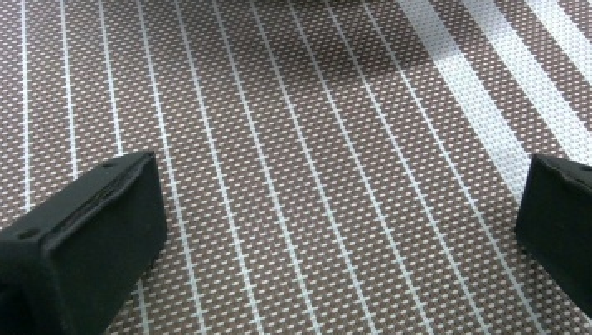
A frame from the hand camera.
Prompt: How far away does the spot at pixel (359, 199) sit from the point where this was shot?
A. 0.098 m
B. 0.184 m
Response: A

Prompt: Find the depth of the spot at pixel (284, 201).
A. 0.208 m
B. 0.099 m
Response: B

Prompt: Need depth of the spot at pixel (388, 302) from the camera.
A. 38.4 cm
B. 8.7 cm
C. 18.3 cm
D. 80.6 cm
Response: B

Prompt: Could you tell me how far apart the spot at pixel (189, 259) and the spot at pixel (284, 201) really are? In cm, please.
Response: 2.8 cm

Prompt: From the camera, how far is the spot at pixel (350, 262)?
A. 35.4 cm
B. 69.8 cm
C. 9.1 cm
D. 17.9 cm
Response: C

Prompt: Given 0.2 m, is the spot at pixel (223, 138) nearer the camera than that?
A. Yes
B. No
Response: A

